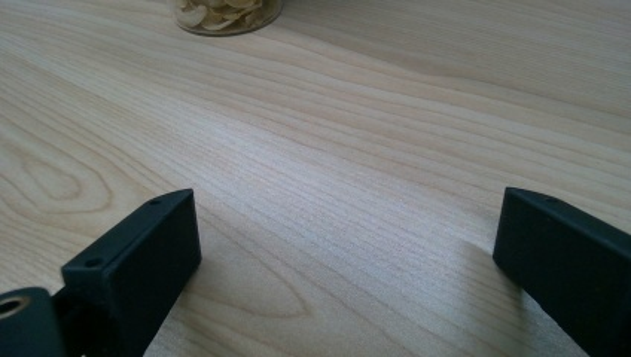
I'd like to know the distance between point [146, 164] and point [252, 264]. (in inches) about 3.0 in
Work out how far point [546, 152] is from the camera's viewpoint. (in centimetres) about 15.5 cm
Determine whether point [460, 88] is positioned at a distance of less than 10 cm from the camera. no
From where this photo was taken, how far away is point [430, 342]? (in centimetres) about 10.5 cm
